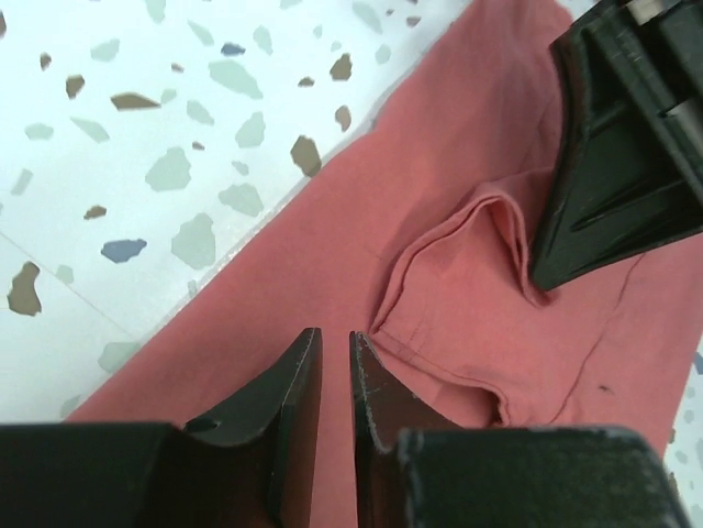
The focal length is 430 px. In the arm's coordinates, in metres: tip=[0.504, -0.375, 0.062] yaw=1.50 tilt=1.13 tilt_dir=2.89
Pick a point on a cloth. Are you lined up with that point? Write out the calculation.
Cloth: pixel (401, 246)
Spot straight below the gripper: (305, 346)
Gap right in the image ≈ 0.047 m
Gap up in the image ≈ 0.049 m
Image right, in the arm's axes = (cos(yaw), sin(yaw)) = (cos(1.50), sin(1.50)) = (0.071, 0.997)
Image up, in the arm's axes = (-sin(yaw), cos(yaw)) = (-0.997, 0.071)
Move = gap right × image right + gap up × image up = 0.047 × (0.071, 0.997) + 0.049 × (-0.997, 0.071) = (-0.046, 0.050) m
Goal = tip + move = (0.504, -0.375) + (-0.046, 0.050) = (0.458, -0.325) m
Length of the move = √((-0.046)² + 0.050²) = 0.068 m
Lined up (within 0.02 m)? 0.068 ≥ 0.02, so no
